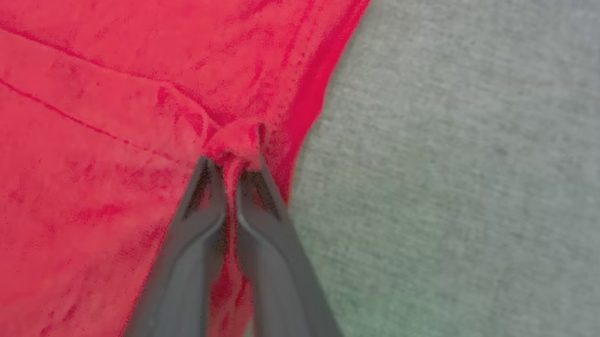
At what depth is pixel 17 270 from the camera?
0.093 metres

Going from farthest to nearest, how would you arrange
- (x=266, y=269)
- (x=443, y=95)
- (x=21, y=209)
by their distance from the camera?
1. (x=443, y=95)
2. (x=21, y=209)
3. (x=266, y=269)

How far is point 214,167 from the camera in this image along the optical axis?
94 mm

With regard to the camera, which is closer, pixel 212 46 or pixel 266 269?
pixel 266 269

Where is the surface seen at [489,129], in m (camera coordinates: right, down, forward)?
(0.050, -0.011, 0.118)

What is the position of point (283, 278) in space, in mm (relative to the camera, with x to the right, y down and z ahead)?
(-3, 18, 69)

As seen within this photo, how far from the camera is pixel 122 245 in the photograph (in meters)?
0.096

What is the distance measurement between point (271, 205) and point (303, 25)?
0.056m

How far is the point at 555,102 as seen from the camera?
0.123m

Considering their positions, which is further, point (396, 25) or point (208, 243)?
point (396, 25)

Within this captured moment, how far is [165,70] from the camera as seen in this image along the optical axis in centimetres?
10.6

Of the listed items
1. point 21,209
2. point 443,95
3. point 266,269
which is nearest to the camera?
point 266,269

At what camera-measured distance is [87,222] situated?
97mm

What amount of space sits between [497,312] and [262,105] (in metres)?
0.077

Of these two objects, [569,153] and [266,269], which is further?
[569,153]

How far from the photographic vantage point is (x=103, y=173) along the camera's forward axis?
0.099 m

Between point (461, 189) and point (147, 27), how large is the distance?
0.316 ft

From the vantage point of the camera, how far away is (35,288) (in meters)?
0.092

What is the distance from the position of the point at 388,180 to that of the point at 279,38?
48mm

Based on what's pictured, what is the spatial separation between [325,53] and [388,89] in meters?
0.020

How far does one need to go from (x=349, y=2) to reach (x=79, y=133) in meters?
0.084

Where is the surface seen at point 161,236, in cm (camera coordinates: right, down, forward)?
(-3.4, 1.7, 9.8)

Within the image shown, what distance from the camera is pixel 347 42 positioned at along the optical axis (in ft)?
0.379
